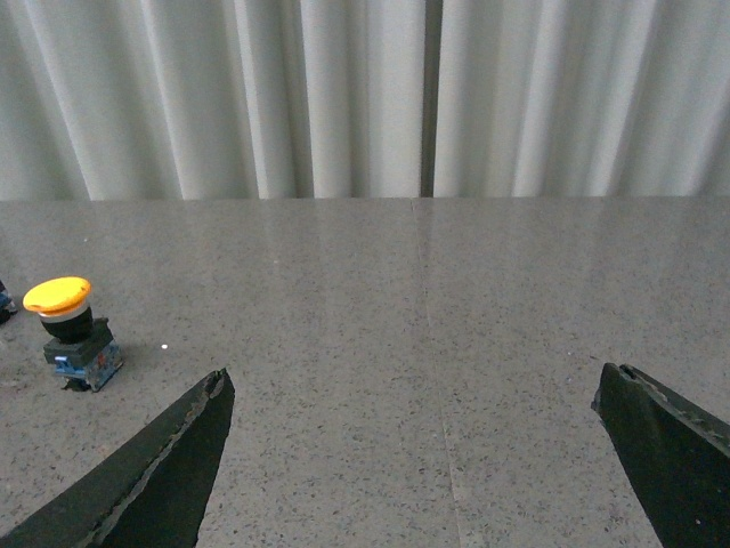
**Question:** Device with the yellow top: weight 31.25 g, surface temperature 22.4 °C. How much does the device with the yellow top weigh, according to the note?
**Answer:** It weighs 31.25 g.

**Question:** I need to line up with the yellow button at x=66, y=332. How far sideways? Answer in centimetres. Round it.
**Answer:** 21 cm left.

**Question:** What is the projected distance from the fingertips to the yellow button at x=66, y=332 along the approach direction? Answer in centimetres. Round it.
**Answer:** 17 cm.

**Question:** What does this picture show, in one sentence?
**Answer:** A speckled grey surface in front of a pale curtain, with a small yellow-topped gadget on the left and two dark gripper fingers at the bottom edges.

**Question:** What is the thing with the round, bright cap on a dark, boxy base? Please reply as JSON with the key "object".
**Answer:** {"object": "a small device with a yellow push-button-like top"}

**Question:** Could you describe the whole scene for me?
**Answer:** A mostly empty speckled grey surface stretches back to a pale, pleated curtain. On the left stands a small device with a round yellow top on a dark base, and part of another dark object is cut off by the left edge. Two black gripper fingers reach in from the lower corners.

